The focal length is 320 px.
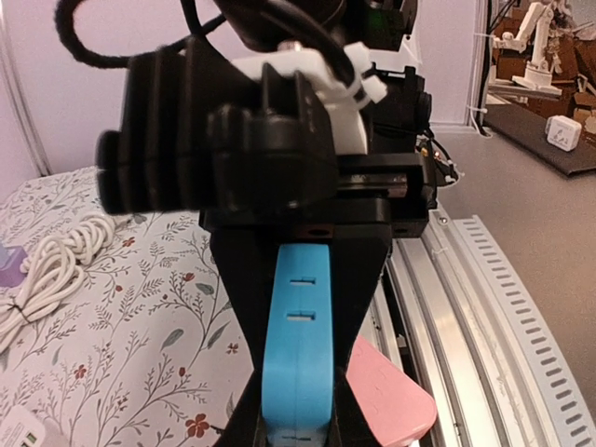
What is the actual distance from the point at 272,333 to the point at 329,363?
1.6 cm

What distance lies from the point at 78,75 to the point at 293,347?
731 millimetres

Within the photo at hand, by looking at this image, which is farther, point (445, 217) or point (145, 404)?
point (445, 217)

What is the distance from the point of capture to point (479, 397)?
0.583 feet

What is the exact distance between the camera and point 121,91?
21.93 inches

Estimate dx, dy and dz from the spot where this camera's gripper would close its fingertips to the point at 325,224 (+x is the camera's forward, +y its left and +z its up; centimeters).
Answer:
(1.5, -1.0, 5.1)

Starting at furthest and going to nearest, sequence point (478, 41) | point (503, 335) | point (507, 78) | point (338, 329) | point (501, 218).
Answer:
1. point (507, 78)
2. point (478, 41)
3. point (501, 218)
4. point (503, 335)
5. point (338, 329)

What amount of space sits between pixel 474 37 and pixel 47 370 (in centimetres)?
81.3

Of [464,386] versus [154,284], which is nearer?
[464,386]

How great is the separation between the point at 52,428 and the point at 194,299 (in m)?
0.180

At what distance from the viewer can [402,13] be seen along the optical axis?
16.3 cm

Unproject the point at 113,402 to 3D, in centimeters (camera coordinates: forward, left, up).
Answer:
(19.2, 14.2, -14.4)

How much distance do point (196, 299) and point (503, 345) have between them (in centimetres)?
27.2

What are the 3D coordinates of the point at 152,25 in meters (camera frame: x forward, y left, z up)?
(0.483, 0.270, 0.366)

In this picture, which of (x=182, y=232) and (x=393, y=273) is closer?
(x=393, y=273)

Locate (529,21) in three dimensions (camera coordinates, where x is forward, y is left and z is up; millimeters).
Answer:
(733, -801, 674)

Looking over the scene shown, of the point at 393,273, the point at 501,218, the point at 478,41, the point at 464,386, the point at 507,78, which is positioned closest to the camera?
the point at 464,386

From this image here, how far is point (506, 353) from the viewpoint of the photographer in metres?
0.199

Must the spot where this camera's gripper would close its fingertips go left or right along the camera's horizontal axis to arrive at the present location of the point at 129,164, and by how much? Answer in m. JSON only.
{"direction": "left", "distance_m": 0.025}

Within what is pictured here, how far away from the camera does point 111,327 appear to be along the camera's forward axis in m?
0.253

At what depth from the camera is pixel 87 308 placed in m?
0.270

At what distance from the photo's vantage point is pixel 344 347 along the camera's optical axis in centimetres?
10.8

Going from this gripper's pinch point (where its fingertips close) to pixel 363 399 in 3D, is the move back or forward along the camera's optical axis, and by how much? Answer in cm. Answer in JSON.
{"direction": "forward", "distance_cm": 7.3}

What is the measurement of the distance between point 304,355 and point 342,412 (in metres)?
0.018

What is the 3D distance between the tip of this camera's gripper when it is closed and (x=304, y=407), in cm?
3.1

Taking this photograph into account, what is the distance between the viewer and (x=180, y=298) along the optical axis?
28.1cm

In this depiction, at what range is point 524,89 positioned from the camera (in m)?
0.842
